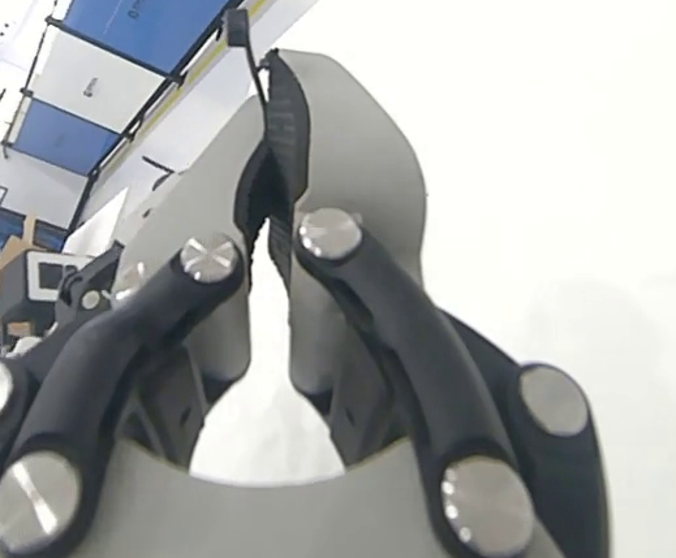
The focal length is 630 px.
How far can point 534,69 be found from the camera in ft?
1.03

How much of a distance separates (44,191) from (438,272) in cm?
538.7

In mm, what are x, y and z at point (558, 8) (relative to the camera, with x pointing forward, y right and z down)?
(307, 124, -149)

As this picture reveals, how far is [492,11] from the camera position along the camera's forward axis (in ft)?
1.15

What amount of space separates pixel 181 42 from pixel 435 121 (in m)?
3.57

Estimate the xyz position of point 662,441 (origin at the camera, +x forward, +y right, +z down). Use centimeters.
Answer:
(22.9, 10.6, 4.8)

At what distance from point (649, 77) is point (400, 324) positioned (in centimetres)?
23.9

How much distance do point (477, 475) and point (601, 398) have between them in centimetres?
20.2

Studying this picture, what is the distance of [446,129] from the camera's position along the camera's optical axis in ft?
1.20

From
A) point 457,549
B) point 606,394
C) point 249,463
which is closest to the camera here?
point 457,549

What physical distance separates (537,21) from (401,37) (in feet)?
0.46

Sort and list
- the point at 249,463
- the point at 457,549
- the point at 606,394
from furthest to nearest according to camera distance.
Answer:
the point at 249,463 → the point at 606,394 → the point at 457,549

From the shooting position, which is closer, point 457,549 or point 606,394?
point 457,549

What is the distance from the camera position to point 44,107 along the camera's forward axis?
4.27 m

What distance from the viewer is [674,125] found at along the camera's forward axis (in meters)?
0.24

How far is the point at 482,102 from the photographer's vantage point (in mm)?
341

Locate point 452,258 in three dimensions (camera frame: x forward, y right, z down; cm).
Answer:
(33.5, 6.3, -1.7)

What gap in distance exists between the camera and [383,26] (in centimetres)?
46.6

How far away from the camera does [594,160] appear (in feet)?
0.89

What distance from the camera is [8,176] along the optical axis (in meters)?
4.81

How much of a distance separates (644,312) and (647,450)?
0.150ft
